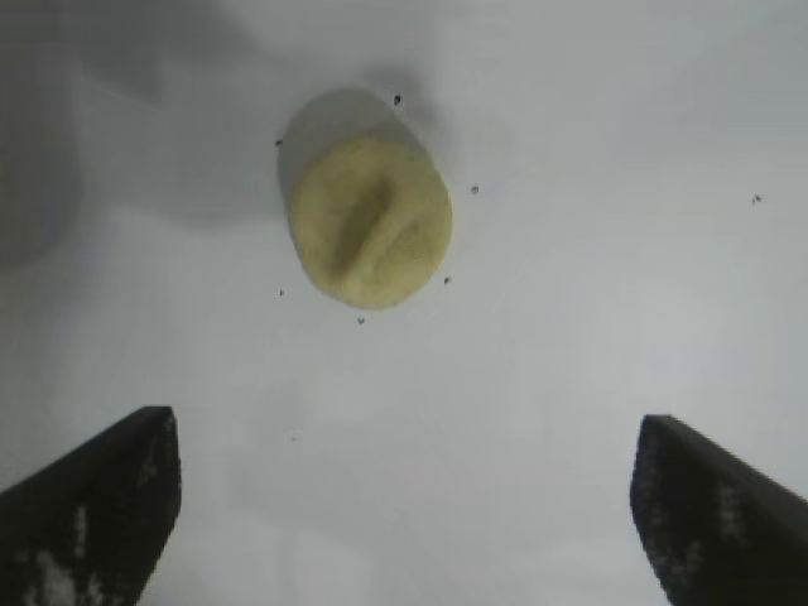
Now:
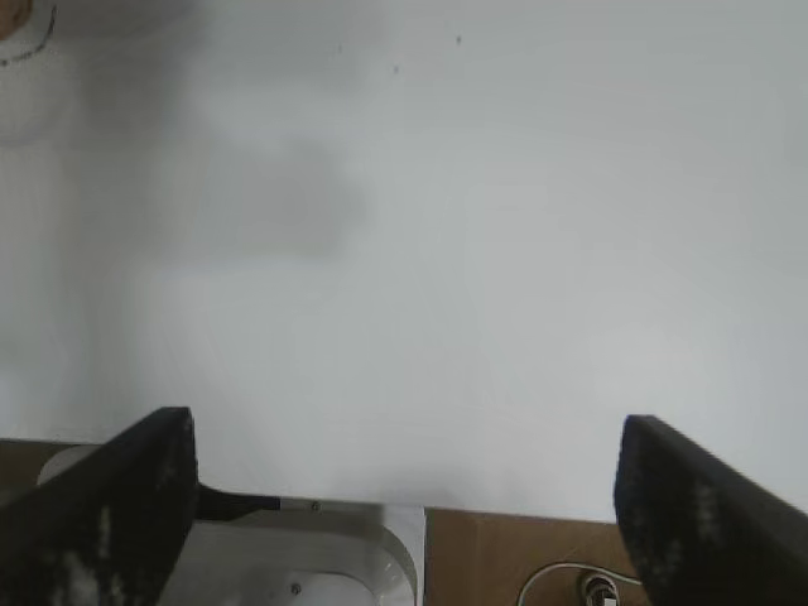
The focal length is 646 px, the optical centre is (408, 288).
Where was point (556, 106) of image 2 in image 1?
[570, 401]
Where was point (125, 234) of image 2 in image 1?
out of view
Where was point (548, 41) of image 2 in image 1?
[557, 311]
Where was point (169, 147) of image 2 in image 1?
[41, 456]
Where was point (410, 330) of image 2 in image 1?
out of view
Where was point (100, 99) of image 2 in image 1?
out of view
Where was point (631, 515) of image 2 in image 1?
on the gripper
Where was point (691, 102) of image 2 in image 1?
[761, 398]
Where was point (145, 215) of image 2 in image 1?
out of view
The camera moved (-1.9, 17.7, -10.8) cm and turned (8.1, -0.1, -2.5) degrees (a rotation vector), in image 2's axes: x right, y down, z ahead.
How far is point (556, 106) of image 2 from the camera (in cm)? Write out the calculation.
In image 1: (570, 401)
Lens distortion: small
Without the rotation = (570, 401) rotated by (-8.1, 0.1, 2.5) degrees = (570, 506)
Shift in y = 506 − 106 = 400 px
Pixels from centre = 506 − 288 = 218 px
Depth = (focal length × move down − pixels from centre × move ahead) / shift = (646 × 17.7 − 218 × (-10.8)) / 400 = (11434.2 − (-2354.4)) / 400 = 13788.6 / 400 = 34.5 cm
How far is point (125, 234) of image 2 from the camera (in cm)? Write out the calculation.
In image 1: out of view, so can't triangulate
Estimated depth ≈ 36.4 cm
